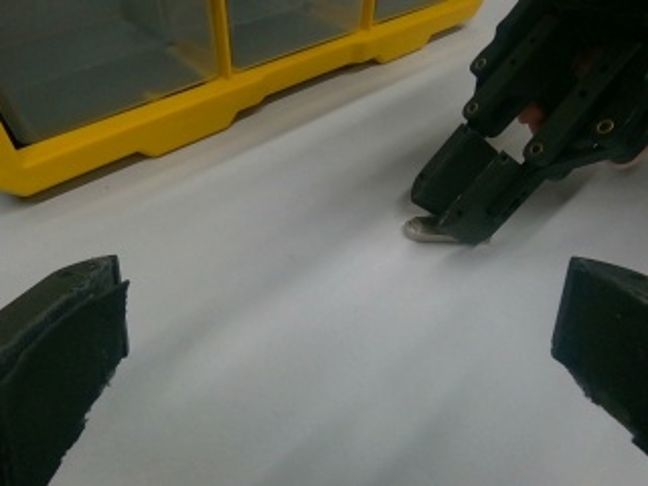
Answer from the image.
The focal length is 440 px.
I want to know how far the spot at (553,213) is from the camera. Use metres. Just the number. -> 0.229
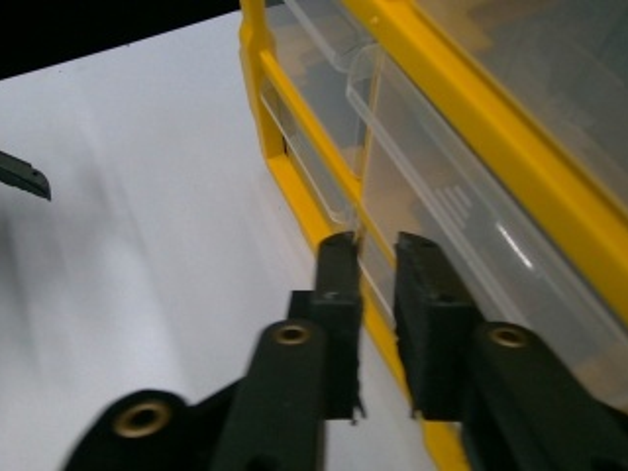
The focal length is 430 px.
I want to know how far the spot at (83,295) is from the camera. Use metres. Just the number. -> 0.311
